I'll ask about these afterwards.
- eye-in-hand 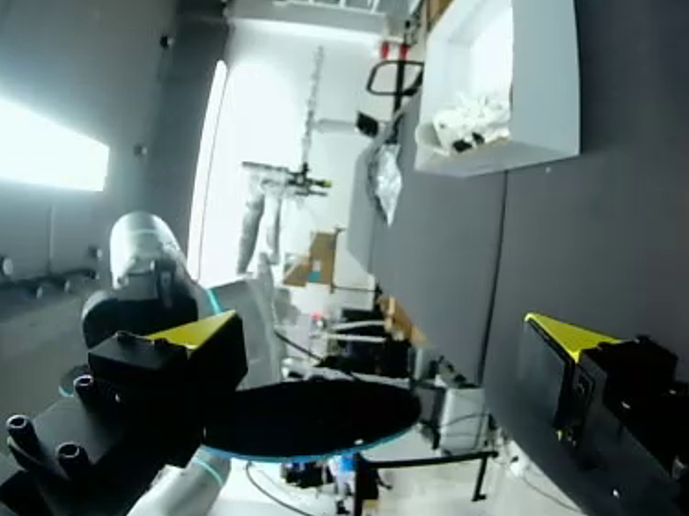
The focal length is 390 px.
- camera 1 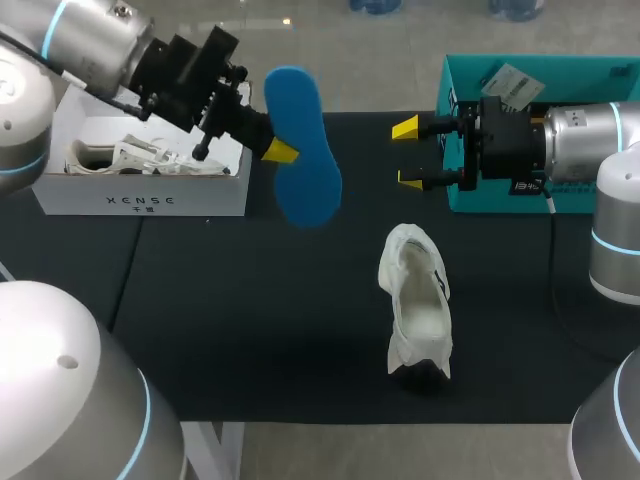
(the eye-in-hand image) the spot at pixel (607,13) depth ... 0.29 m
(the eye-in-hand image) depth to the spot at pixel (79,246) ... 3.18 m
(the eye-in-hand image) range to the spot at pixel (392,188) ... 1.40 m
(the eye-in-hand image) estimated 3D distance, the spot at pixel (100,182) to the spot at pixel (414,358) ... 2.31 m
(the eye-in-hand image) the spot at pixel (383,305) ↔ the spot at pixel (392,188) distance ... 3.34 m
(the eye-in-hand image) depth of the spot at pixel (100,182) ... 2.15 m
